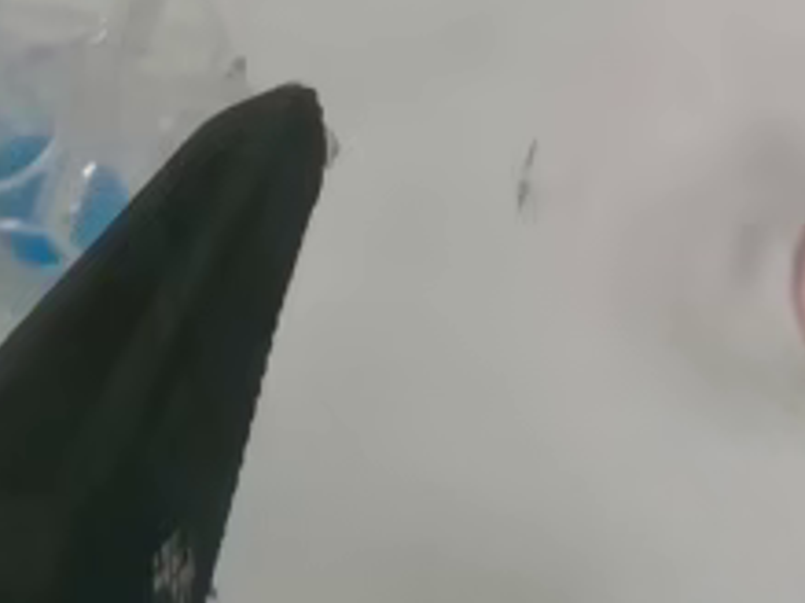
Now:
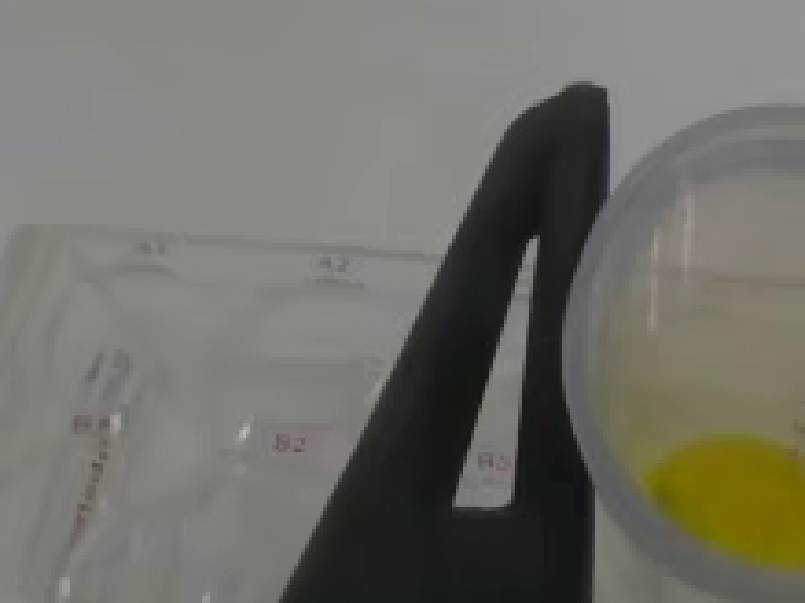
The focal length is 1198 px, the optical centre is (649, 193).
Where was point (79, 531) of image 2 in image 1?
out of view
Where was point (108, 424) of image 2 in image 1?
out of view
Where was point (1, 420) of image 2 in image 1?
out of view
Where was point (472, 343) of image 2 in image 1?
on the gripper
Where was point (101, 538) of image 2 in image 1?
out of view
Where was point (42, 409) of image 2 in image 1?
out of view
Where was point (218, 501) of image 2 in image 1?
out of view
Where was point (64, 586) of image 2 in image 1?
out of view
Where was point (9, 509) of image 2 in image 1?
out of view
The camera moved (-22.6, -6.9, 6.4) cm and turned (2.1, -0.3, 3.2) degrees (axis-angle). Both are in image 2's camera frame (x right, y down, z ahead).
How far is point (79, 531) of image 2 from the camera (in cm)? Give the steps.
Same point in image 1: out of view, so can't triangulate
Estimated depth ≈ 27.1 cm
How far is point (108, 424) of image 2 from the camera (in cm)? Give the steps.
Same point in image 1: out of view, so can't triangulate
Estimated depth ≈ 28.3 cm
